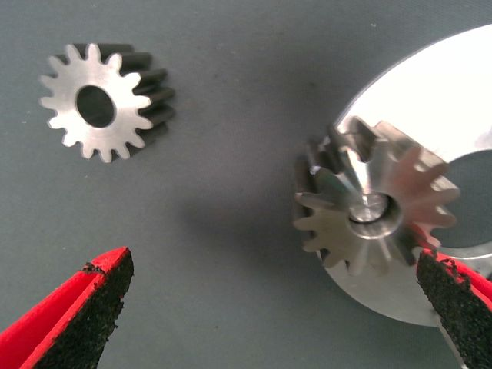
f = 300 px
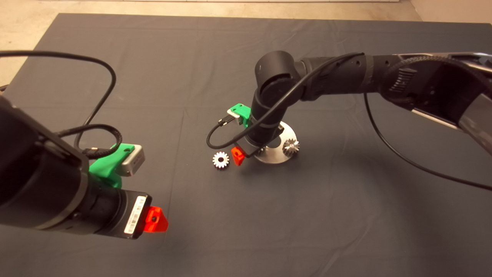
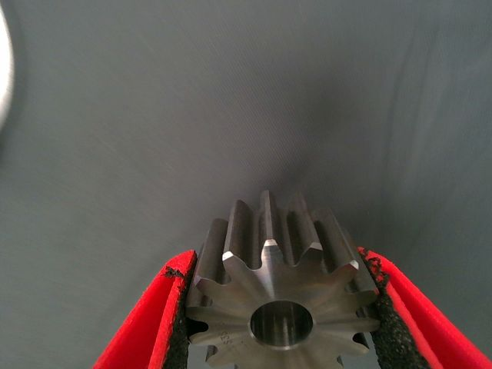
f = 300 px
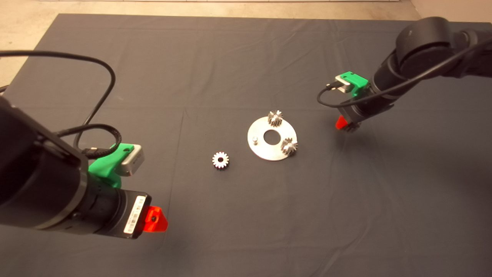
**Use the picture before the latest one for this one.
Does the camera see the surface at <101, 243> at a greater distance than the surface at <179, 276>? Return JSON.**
{"answer": true}

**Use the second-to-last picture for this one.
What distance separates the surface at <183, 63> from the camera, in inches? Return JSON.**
{"answer_in": 5.5}

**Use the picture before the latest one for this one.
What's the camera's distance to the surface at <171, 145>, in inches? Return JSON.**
{"answer_in": 6.0}

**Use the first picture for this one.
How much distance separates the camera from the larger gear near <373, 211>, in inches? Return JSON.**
{"answer_in": 3.8}

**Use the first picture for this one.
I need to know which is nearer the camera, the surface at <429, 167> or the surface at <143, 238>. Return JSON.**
{"answer": "surface at <429, 167>"}

